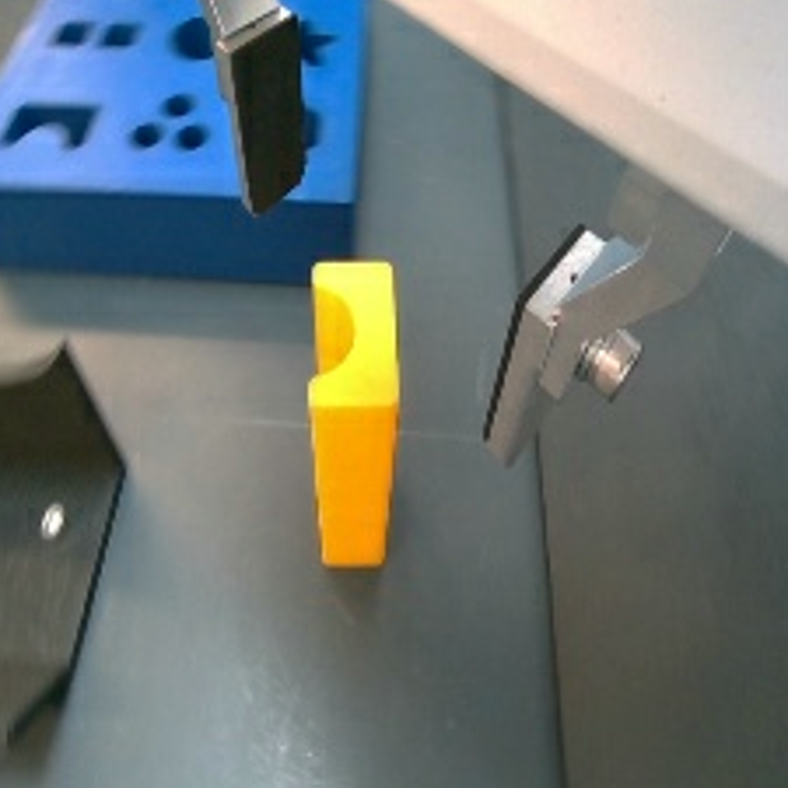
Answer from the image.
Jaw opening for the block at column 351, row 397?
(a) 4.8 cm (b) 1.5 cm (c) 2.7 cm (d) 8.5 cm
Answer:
c
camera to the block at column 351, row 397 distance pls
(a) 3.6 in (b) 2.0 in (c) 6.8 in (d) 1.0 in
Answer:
c
